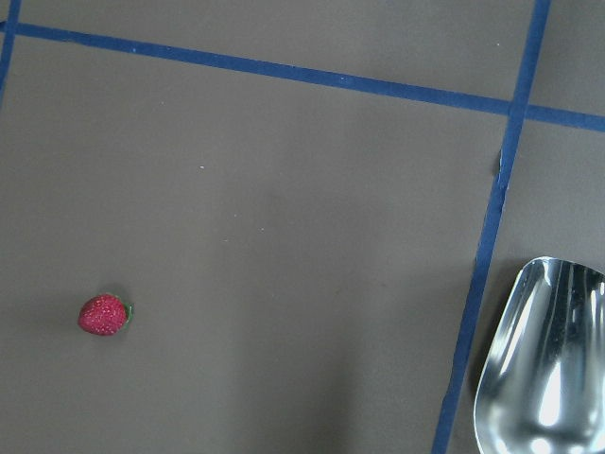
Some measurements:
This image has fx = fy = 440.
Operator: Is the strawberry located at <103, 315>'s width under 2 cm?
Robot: no
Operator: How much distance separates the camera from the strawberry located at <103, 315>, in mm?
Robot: approx. 320 mm
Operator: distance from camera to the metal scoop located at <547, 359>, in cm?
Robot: approx. 28.0 cm
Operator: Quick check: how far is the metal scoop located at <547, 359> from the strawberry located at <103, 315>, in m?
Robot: approx. 0.306 m
